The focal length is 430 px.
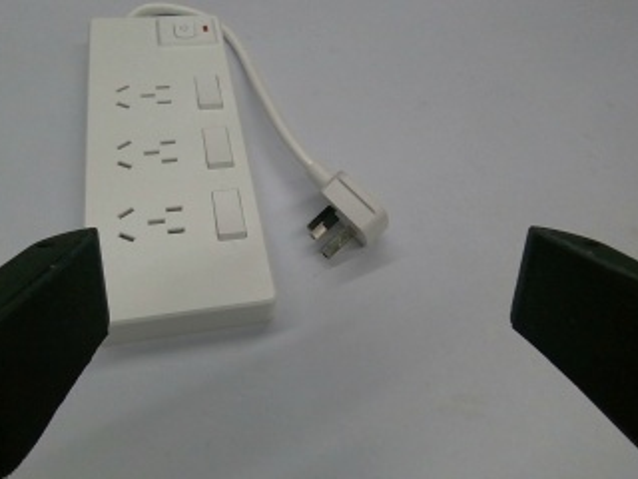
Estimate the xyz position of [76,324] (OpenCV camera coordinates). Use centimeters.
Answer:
(-4.5, 1.6, 7.7)

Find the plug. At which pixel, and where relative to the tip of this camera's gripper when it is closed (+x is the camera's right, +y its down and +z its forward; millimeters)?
(351, 214), offset (16, -14, 107)

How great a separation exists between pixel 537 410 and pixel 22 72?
14.10 inches

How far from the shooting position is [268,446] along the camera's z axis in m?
0.187

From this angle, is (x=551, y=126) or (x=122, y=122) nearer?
(x=122, y=122)

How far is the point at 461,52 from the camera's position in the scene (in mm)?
354

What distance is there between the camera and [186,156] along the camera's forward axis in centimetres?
22.6

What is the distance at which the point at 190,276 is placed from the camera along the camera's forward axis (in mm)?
193

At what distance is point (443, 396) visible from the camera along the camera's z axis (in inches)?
8.39

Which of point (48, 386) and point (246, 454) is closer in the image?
point (48, 386)

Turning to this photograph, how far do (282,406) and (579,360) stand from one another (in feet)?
0.456

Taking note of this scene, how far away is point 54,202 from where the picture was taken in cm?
22.4

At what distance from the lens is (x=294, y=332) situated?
0.704 feet

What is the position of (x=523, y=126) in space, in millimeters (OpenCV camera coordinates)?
(146, -81, 323)

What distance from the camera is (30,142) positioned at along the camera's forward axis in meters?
0.240

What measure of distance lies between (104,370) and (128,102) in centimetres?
14.7

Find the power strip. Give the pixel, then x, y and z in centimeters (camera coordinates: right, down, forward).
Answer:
(166,180), at (-7.9, -3.0, 21.6)

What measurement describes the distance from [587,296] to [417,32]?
33.0 cm
